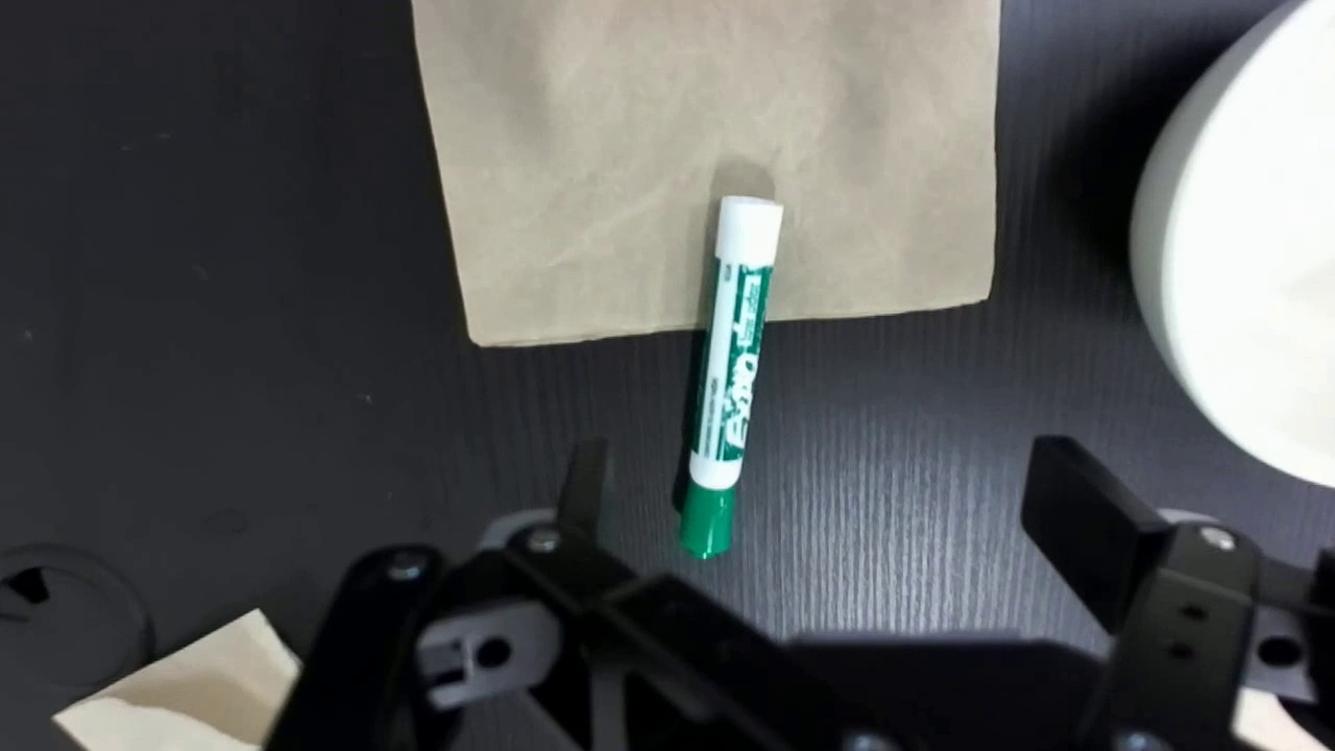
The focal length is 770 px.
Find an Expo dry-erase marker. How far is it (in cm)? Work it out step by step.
Location: (730, 365)
Edge pixels: (698, 558), (752, 198)
Size in the image = sqrt((752 - 698)**2 + (558 - 198)**2) = 364 px
True size ~ 11.8 cm
Distance from the camera = focal length * true size / size in the image = 770 * 11.8 / 364 = 25.0 cm
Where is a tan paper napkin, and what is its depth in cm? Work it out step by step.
Location: (627, 188)
Edge pixels: (440, 173), (995, 173)
Size in the image = 995 - 440 = 555 px
True size ~ 16.2 cm
Distance from the camera = focal length * true size / size in the image = 770 * 16.2 / 555 = 22.5 cm
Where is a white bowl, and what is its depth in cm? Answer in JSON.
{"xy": [1183, 240], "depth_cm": 17.5}
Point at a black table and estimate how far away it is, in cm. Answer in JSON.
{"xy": [240, 312], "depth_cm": 24.9}
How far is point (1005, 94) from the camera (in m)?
0.21
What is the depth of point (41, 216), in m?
0.24
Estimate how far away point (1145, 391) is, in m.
0.24
